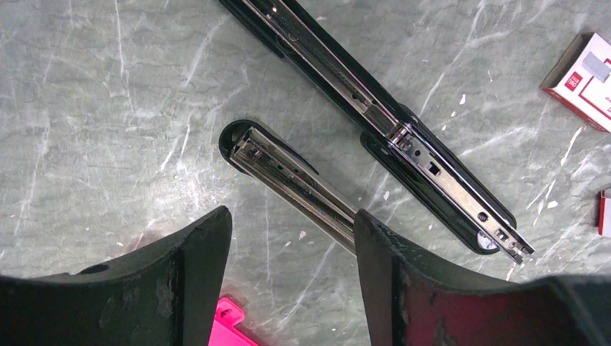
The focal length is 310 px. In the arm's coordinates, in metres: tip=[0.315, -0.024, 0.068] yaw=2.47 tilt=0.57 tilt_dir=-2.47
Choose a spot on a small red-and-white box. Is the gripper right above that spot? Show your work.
Small red-and-white box: at (576, 83)
Where the gripper would land: (285, 183)
Offset right in the picture ~ 0.192 m
Offset up in the picture ~ 0.057 m
Picture right, in the arm's axes = (cos(yaw), sin(yaw)) = (cos(2.47), sin(2.47)) = (-0.783, 0.622)
Picture up, in the arm's axes = (-sin(yaw), cos(yaw)) = (-0.622, -0.783)
Move = offset right * picture right + offset up * picture up = 0.192 * (-0.783, 0.622) + 0.057 * (-0.622, -0.783) = (-0.186, 0.075) m
New position = tip + move = (0.315, -0.024) + (-0.186, 0.075) = (0.129, 0.051) m
Distance to move = sqrt((-0.186)**2 + 0.075**2) = 0.201 m
Lined up (within 0.02 m)? 0.201 >= 0.02, so no
